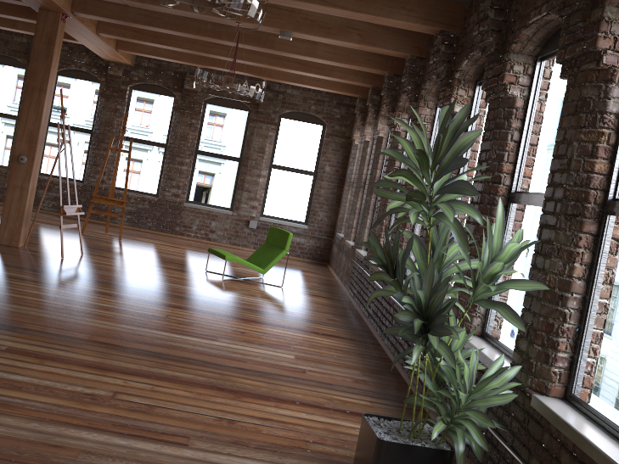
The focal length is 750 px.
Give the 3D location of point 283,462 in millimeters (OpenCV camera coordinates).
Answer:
(-147, 1264, 4190)

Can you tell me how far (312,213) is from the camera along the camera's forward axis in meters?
14.7

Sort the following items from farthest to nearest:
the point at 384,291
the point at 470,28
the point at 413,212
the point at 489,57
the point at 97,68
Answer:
the point at 97,68 → the point at 470,28 → the point at 489,57 → the point at 384,291 → the point at 413,212

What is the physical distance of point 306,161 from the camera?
14755 millimetres

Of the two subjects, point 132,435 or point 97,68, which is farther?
point 97,68

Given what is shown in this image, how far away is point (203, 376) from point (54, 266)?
13.0ft

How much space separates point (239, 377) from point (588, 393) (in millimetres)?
2734

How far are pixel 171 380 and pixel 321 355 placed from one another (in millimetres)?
1979

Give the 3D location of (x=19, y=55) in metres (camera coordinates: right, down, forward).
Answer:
(-5.54, -3.38, 14.03)

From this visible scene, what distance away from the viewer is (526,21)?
16.4 ft

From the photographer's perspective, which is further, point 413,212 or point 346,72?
point 346,72

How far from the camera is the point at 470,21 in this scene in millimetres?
6504

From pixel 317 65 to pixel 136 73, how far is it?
4.65 meters

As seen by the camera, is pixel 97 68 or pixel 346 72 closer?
pixel 346 72

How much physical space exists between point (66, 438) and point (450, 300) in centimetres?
211

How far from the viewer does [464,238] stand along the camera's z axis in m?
3.75

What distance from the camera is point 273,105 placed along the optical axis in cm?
1427

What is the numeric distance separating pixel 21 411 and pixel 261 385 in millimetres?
1908

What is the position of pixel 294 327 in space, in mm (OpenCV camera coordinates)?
(-164, 1006, 7966)

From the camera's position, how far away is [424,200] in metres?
3.82

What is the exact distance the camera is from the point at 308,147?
14.7m

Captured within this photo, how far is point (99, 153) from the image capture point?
46.9 feet

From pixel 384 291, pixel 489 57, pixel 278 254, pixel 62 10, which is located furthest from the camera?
pixel 278 254
